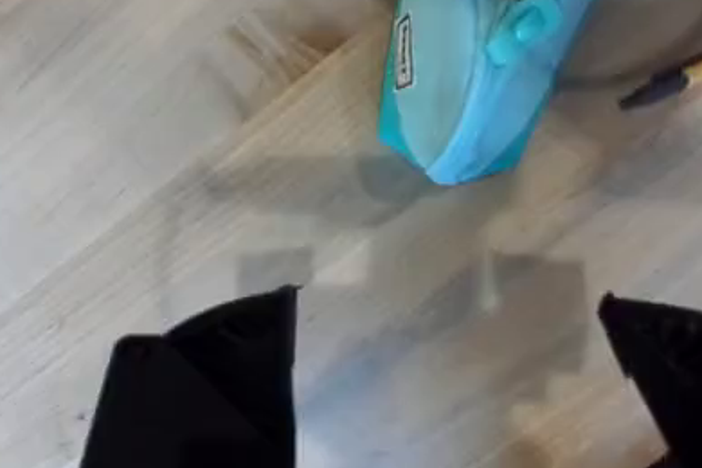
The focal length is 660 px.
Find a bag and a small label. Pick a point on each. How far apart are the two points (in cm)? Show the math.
Bag: at (486, 27), depth ≈ 26.2 cm
Small label: at (405, 72), depth ≈ 31.5 cm
Gap in the image plane ≈ 2.4 cm
Depth gap = 31.5 - 26.2 = 5.3 cm
Straight-line distance = √(gap in the image plane² + depth gap²) = √(2.4² + 5.3²) = 5.8 cm
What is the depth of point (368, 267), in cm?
36.7
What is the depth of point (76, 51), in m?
0.368
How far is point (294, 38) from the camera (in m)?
0.360
